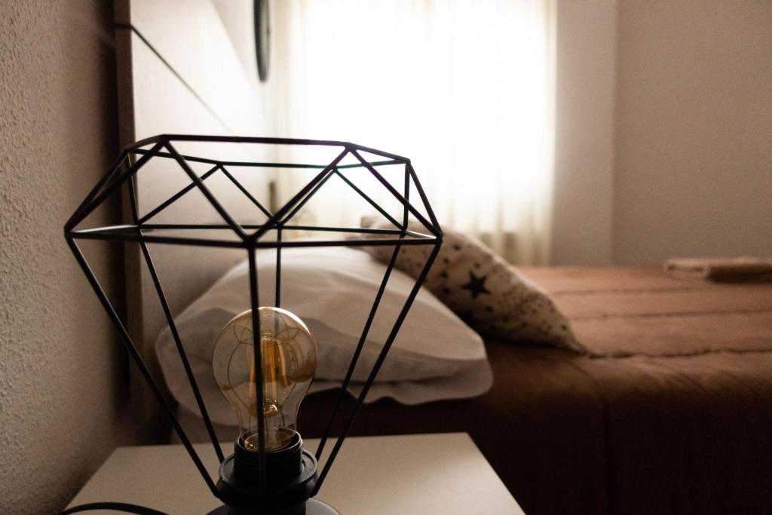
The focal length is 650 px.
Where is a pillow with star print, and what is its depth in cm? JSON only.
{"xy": [482, 289], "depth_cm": 97.4}
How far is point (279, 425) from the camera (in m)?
0.449
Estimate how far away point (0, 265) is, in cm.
43.6
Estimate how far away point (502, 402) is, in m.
0.791
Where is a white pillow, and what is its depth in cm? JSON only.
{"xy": [334, 329], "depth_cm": 72.1}
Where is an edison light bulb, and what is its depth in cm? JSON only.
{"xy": [277, 374], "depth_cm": 40.7}
